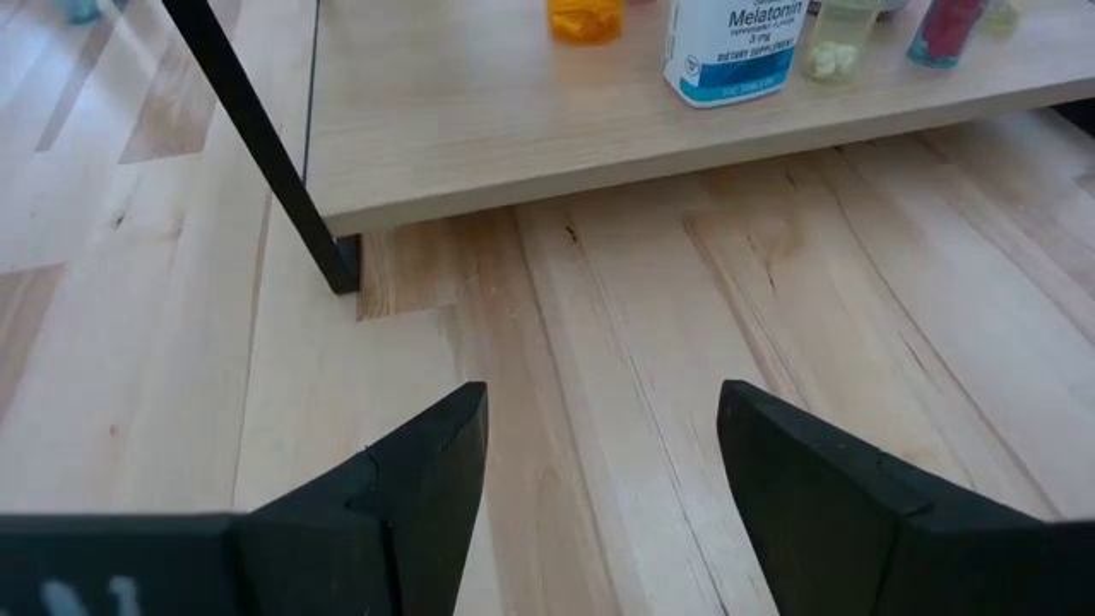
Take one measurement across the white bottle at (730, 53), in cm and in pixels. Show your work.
Real size ≈ 5.2 cm
Endpoints: (666, 53), (793, 53)
Size in pixels = 793 − 666 = 127 px
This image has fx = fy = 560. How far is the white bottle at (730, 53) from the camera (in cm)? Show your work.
Distance = focal length × real size ÷ size in pixels = 560 × 5.2 ÷ 127 = 22.9 cm
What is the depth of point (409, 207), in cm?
22.2
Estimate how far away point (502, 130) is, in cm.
24.4
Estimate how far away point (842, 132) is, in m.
0.244
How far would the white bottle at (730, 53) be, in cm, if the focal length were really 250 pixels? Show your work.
Distance = focal length × real size ÷ size in pixels = 250 × 5.2 ÷ 127 = 10.2 cm
